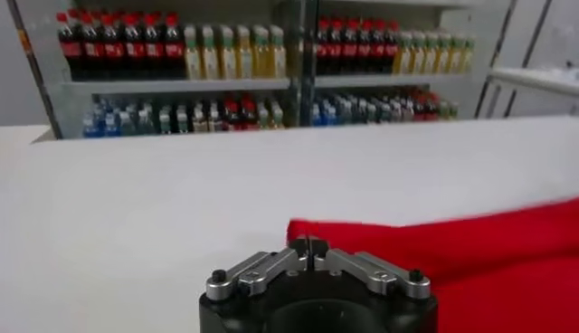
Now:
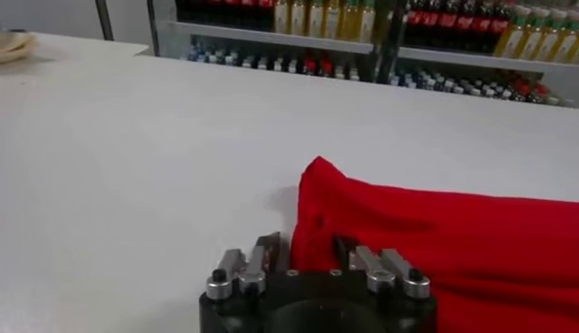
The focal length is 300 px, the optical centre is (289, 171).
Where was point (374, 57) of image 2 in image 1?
[293, 90]
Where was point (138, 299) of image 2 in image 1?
out of view
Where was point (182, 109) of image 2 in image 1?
[121, 206]
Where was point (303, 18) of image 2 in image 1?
[217, 62]
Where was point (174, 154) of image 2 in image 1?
[132, 276]
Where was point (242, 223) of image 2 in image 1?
out of view
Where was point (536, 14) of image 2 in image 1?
[416, 37]
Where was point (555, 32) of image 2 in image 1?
[432, 50]
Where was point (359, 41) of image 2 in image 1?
[276, 77]
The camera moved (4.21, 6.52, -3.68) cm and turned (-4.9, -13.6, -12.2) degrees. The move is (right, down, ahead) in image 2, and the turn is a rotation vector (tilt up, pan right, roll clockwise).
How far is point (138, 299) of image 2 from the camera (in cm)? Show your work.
Match in image 1: out of view, so can't triangulate
Depth ≈ 20.0 cm
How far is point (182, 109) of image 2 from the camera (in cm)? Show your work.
Match in image 1: (121, 206)
Lens distortion: small
With the camera's turn undone = (121, 206) rotated by (4.9, 13.6, 12.2) degrees = (204, 153)
Parallax in y = 153 - 109 = 44 px
Pixels from centre = 153 - 171 = -18 px
Depth = (focal length * move down - pixels from centre * move ahead) / parallax = (300 * 6.52 - (-18) * (-3.68)) / 44 = (1956 - 66.24) / 44 = 1889.76 / 44 = 42.9 cm
